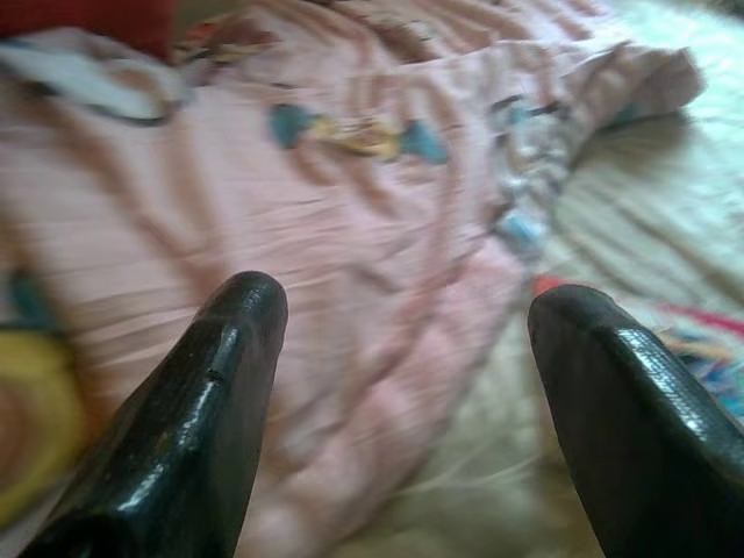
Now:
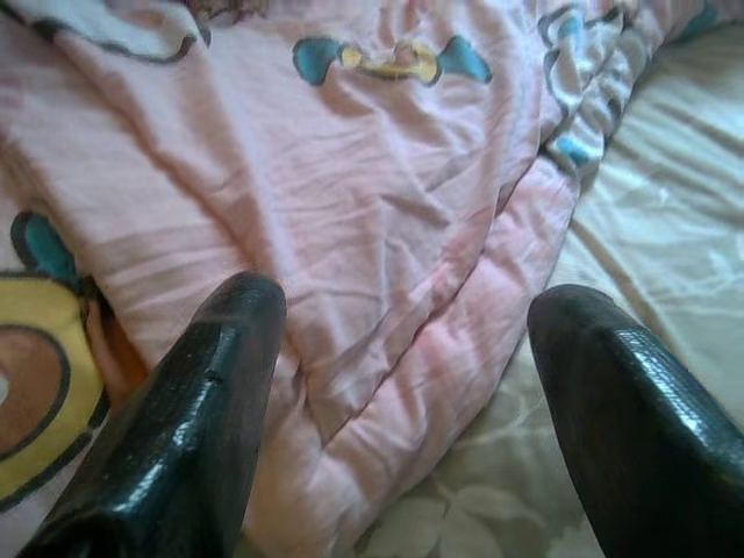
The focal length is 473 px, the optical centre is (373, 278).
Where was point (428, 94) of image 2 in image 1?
[388, 171]
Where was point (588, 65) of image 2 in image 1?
[531, 150]
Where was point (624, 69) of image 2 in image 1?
[562, 154]
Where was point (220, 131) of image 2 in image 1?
[198, 197]
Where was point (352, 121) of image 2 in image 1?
[318, 190]
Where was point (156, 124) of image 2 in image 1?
[139, 188]
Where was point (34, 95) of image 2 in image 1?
[28, 154]
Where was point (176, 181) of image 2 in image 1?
[155, 244]
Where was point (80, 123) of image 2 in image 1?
[68, 184]
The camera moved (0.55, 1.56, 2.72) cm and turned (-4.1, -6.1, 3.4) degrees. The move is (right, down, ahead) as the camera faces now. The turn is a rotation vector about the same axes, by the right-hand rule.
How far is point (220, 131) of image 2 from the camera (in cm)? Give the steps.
Match in image 1: (198, 197)
Lens distortion: small
Corrected for the turn = (198, 197) rotated by (4.1, 6.1, -3.4) degrees = (246, 174)
Disparity in y = 174 - 131 = 43 px
Pixels from centre = 174 - 278 = -104 px
Depth = (focal length * move down - pixels from centre * move ahead) / disparity = (473 * 1.56 - (-104) * 2.72) / 43 = (737.88 - (-282.88)) / 43 = 1020.76 / 43 = 23.7 cm
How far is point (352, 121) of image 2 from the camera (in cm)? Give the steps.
Match in image 1: (318, 190)
Lens distortion: small
Corrected for the turn = (318, 190) rotated by (4.1, 6.1, -3.4) degrees = (362, 157)
Disparity in y = 157 - 121 = 36 px
Pixels from centre = 157 - 278 = -121 px
Depth = (focal length * move down - pixels from centre * move ahead) / disparity = (473 * 1.56 - (-121) * 2.72) / 36 = (737.88 - (-329.12)) / 36 = 1067 / 36 = 29.6 cm
